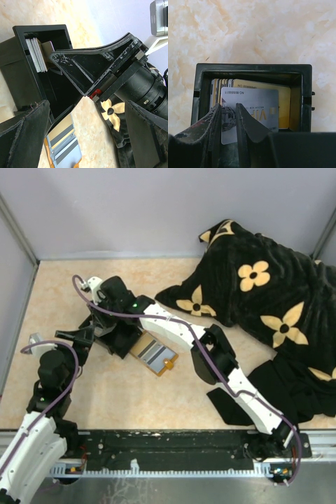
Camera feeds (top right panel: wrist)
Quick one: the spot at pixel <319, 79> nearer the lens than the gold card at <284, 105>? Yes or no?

No.

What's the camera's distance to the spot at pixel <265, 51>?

It's roughly 9.3 in from the lens.

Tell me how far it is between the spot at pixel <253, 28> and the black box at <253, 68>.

They're about 4.5 in apart.

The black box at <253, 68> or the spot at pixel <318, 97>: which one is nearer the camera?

Should be the black box at <253, 68>.

